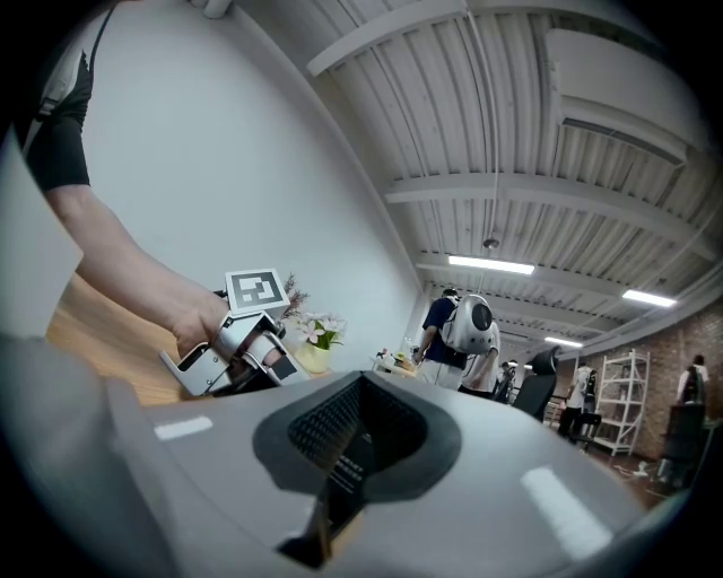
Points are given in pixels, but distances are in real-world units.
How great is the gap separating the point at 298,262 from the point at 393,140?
1.79m

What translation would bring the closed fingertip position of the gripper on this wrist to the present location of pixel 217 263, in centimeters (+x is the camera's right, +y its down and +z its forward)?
(-101.6, -21.3, 87.1)

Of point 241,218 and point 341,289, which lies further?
point 341,289

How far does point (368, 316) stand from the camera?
2.62 m

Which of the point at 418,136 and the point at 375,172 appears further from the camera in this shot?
the point at 375,172

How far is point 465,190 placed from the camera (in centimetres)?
156.6

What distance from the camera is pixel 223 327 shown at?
130mm

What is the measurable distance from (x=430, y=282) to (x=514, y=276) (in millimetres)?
2118

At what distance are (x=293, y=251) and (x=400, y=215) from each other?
6.195 feet

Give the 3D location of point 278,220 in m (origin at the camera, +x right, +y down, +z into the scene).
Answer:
(-0.708, -0.548, 1.285)

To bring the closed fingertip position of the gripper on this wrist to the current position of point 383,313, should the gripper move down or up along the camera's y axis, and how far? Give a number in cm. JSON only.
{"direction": "down", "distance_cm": 42.5}

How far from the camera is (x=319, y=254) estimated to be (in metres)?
1.69

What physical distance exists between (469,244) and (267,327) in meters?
3.35

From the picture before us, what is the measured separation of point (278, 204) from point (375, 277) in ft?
5.51

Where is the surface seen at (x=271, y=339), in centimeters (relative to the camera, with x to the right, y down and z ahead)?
(-9.1, 5.3, 15.4)

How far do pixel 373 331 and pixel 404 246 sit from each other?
1.60 m

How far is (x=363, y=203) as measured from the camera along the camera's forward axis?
2.06m

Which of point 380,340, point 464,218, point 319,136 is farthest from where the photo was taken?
point 380,340

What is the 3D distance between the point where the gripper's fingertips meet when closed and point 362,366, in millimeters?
2951

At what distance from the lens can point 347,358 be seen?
2371 millimetres

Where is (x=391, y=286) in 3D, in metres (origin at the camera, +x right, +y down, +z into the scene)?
(0.505, -0.003, 3.039)

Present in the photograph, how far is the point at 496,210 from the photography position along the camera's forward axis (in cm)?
185.3

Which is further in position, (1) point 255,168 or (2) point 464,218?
(2) point 464,218

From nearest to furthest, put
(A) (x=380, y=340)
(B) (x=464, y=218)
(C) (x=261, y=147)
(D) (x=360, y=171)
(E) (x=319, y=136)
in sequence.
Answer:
(C) (x=261, y=147) < (E) (x=319, y=136) < (D) (x=360, y=171) < (B) (x=464, y=218) < (A) (x=380, y=340)

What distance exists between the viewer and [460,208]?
2146 millimetres

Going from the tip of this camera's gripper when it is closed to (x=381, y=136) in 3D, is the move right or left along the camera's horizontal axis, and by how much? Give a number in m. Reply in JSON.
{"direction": "right", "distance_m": 0.219}

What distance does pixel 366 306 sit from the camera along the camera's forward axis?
2.52m
